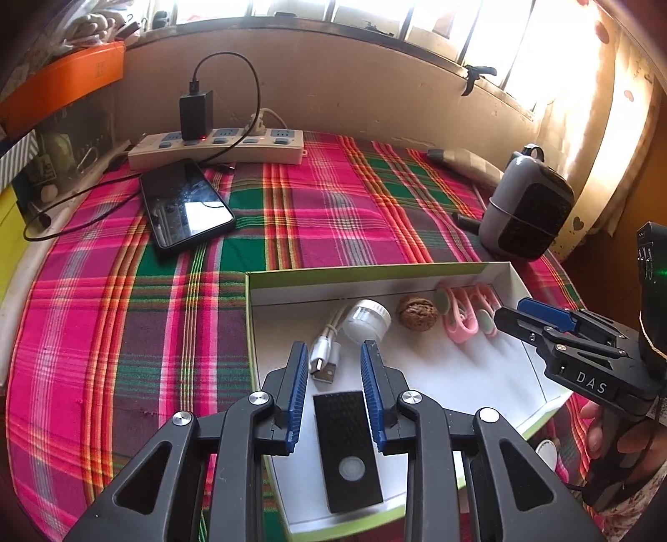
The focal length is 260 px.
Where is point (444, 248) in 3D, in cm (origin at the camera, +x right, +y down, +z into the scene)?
(12.2, -3.9, 26.2)

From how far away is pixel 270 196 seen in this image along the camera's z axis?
0.823 feet

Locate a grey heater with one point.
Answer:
(525, 209)

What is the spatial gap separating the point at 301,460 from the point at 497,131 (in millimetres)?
711

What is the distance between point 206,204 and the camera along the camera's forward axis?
21.4cm

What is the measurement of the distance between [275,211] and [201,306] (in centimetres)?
12.1

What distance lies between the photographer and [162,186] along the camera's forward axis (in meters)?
0.221

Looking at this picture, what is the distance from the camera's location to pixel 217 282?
0.578 ft

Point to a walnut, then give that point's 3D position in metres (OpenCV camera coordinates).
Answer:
(417, 312), at (0.057, 0.020, 0.168)

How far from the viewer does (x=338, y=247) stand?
0.733 feet

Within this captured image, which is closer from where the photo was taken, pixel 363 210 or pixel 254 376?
pixel 254 376

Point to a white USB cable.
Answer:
[325,354]

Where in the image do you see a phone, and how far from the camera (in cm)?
(185, 204), 20.9 cm

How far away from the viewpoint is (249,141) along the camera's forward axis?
0.281m

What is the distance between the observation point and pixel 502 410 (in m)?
0.154

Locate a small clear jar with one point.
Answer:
(366, 320)

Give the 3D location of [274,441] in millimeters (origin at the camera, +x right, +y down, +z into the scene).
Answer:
(-18, 48, 67)

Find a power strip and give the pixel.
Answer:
[216,145]

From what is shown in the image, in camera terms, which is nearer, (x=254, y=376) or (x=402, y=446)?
(x=402, y=446)

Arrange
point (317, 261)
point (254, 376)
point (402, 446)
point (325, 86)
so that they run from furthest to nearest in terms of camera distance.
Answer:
1. point (325, 86)
2. point (317, 261)
3. point (254, 376)
4. point (402, 446)

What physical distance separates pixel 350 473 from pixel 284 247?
0.173m

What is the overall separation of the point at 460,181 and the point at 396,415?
1.523 feet

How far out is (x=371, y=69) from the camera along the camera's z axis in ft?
1.120
